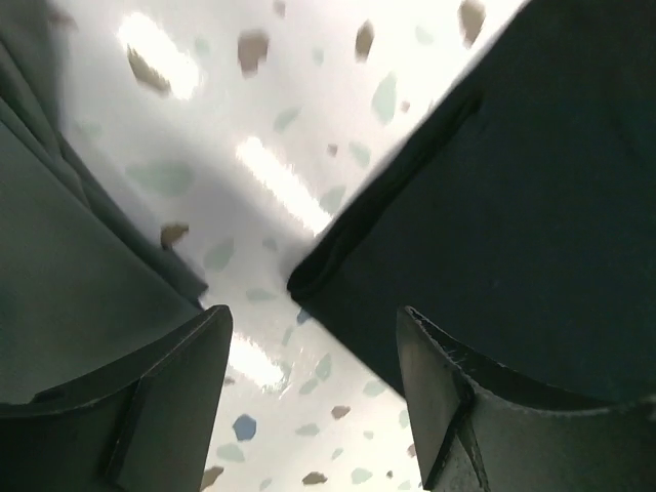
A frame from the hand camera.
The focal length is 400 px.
For this image, determine the depth of the spot at (215, 295).
A) 13.0 inches
B) 3.9 inches
C) 7.1 inches
C) 7.1 inches
Who's farther from the camera here, the spot at (181, 219) or the spot at (546, 315)?
A) the spot at (546, 315)
B) the spot at (181, 219)
A) the spot at (546, 315)
How far into the scene is the spot at (288, 180), counting from the camera?
A) 4.0 inches
B) 7.0 inches
B) 7.0 inches
How far is the spot at (113, 378) from where the picture was taken?
A) 3.2 inches
B) 6.9 inches
A) 3.2 inches
Tell me the distance from the viewpoint to the spot at (11, 256).
A) 4.9 inches
B) 9.8 inches
A) 4.9 inches
How far off is the spot at (374, 260) from whoever took this picture?
A) 1.1 inches
B) 4.1 inches
C) 2.1 inches
D) 8.0 inches
D) 8.0 inches
Measure the spot at (288, 180) to the spot at (113, 378), straight line.
A) 2.7 inches
B) 4.6 inches
C) 13.2 inches
D) 7.7 inches
B) 4.6 inches
The spot at (215, 295) to the spot at (374, 260), how far?
A) 3.1 inches
B) 6.5 inches
A) 3.1 inches
